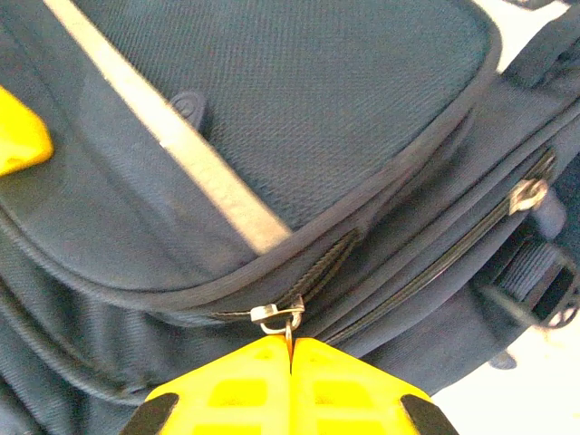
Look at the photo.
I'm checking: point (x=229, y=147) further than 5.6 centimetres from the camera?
yes

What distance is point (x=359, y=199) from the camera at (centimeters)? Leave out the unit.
11.3

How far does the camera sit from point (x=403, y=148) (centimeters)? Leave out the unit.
11.4

